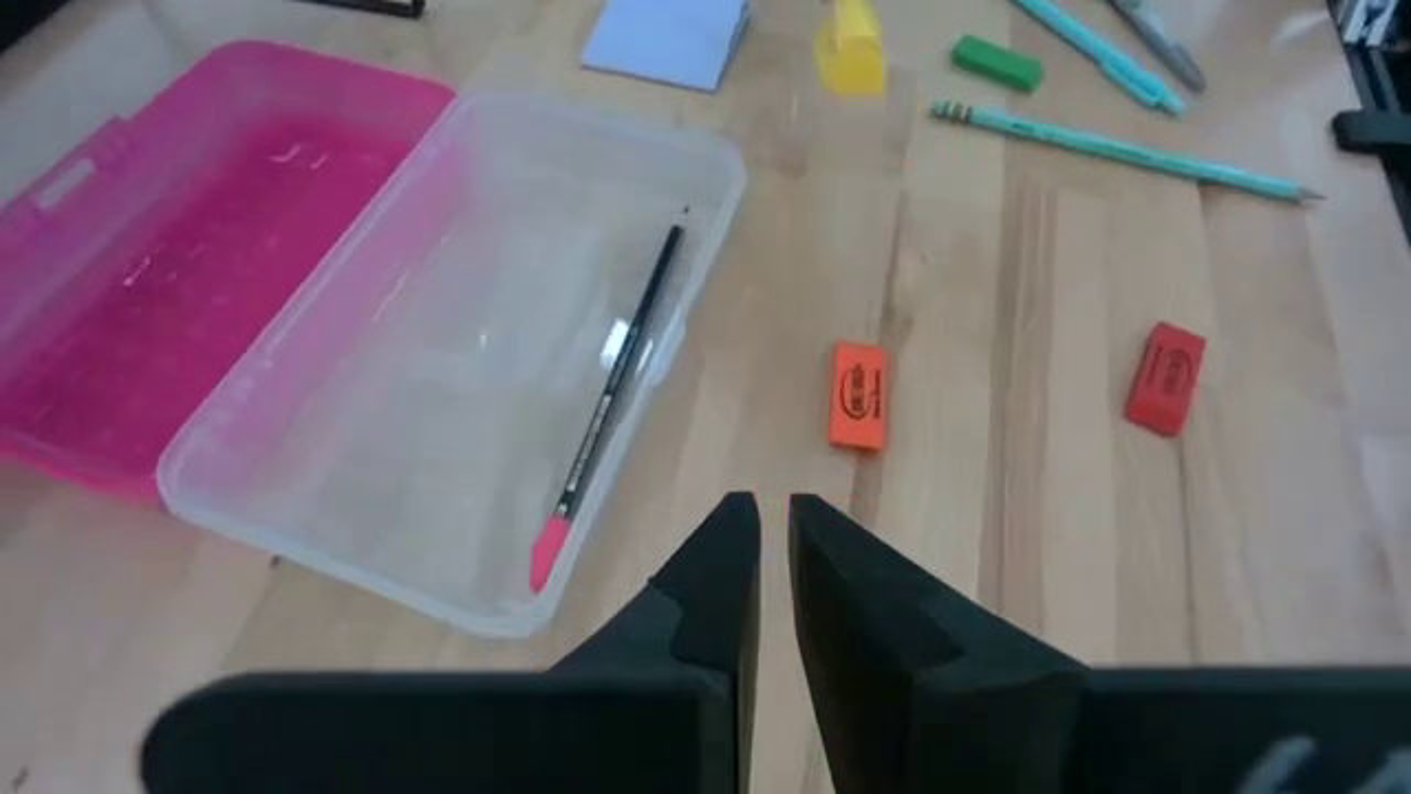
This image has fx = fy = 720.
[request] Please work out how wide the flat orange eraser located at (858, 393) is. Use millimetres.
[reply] about 22 millimetres
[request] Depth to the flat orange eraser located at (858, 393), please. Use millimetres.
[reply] about 269 millimetres
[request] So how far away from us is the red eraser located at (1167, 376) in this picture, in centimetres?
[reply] about 28 centimetres
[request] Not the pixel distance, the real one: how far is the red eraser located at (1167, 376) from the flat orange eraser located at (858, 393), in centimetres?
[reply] about 12 centimetres
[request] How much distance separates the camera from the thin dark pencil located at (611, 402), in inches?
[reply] about 10 inches
